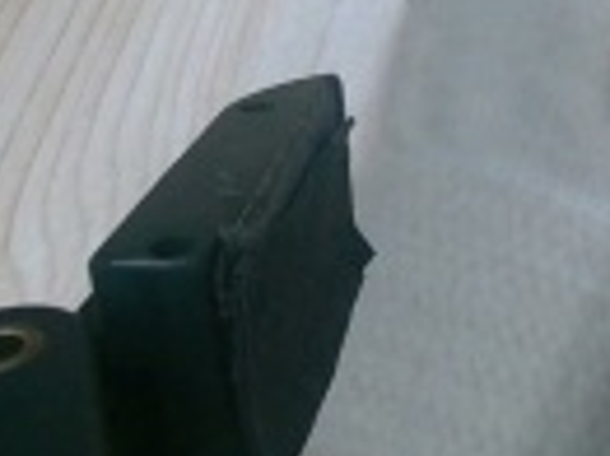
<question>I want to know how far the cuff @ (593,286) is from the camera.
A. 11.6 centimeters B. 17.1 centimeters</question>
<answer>B</answer>
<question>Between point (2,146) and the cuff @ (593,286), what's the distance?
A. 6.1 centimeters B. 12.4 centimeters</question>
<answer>B</answer>
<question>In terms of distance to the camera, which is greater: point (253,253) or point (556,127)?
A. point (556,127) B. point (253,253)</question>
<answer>A</answer>
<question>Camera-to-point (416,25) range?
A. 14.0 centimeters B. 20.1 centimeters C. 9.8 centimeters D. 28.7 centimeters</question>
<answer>B</answer>
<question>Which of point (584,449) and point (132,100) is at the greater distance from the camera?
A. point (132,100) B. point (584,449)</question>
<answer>A</answer>
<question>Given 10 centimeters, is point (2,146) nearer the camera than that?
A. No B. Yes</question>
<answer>A</answer>
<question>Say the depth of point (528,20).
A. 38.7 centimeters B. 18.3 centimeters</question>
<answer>B</answer>
